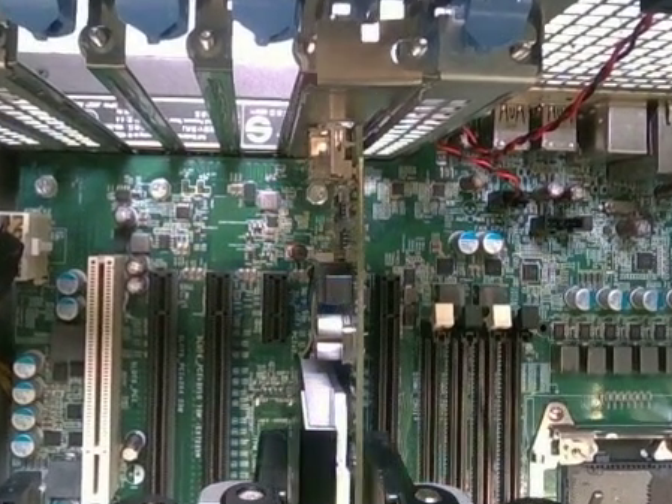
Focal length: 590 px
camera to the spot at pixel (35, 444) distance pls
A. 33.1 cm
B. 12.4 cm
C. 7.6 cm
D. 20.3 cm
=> D.
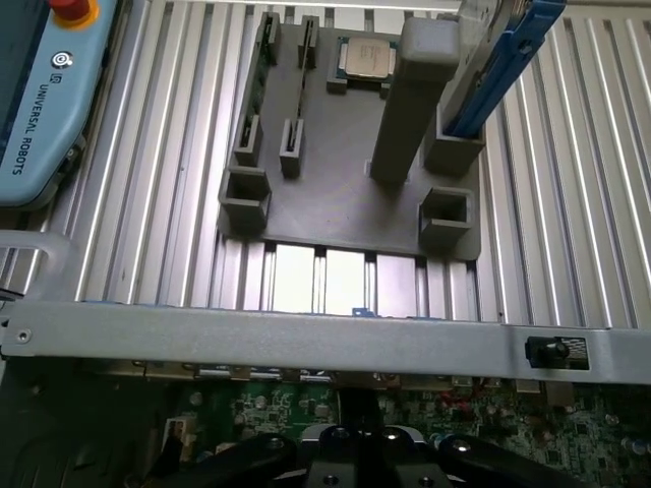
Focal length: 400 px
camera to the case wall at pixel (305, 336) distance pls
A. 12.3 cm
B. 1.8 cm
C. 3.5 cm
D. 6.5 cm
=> A.
